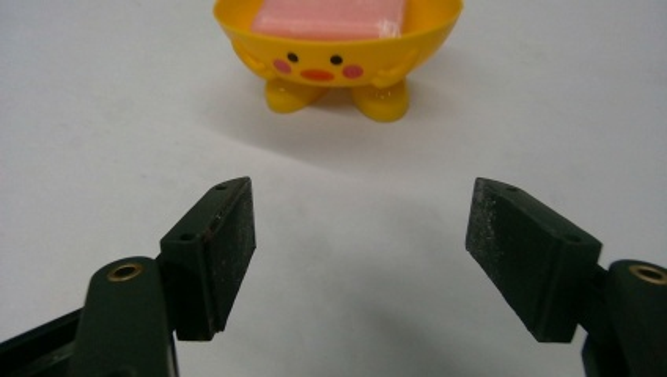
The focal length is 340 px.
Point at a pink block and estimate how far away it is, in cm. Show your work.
Location: (327, 18)
Edge pixels: (255, 20), (401, 20)
Span in the image = 401 − 255 = 146 px
Physical span ≈ 7.2 cm
Distance = focal length × physical span ÷ span in the image = 340 × 7.2 ÷ 146 = 16.8 cm
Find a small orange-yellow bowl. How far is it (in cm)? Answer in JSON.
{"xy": [339, 47], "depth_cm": 15.0}
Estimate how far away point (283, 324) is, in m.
0.14
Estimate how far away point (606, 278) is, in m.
0.07
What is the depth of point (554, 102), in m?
0.20
